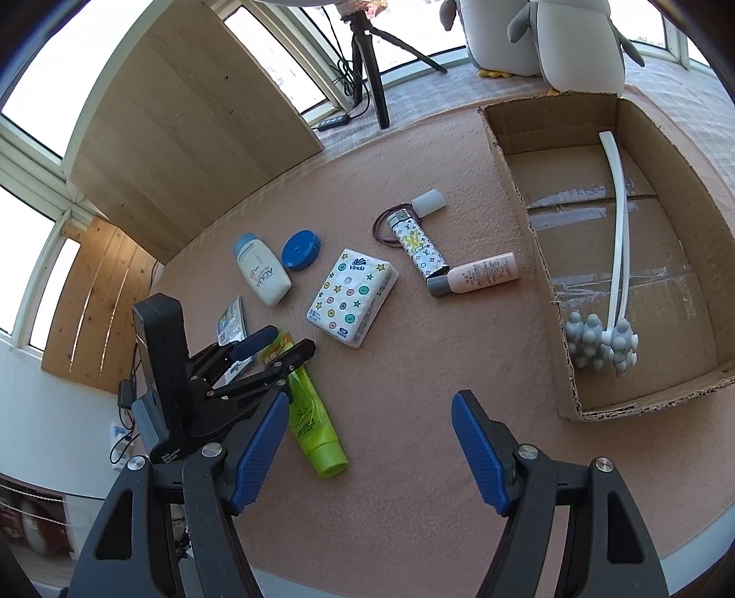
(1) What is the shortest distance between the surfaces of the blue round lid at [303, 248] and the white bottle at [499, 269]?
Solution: approx. 143 mm
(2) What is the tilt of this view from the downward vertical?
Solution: approx. 37 deg
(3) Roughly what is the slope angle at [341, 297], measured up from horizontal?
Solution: approx. 1 deg
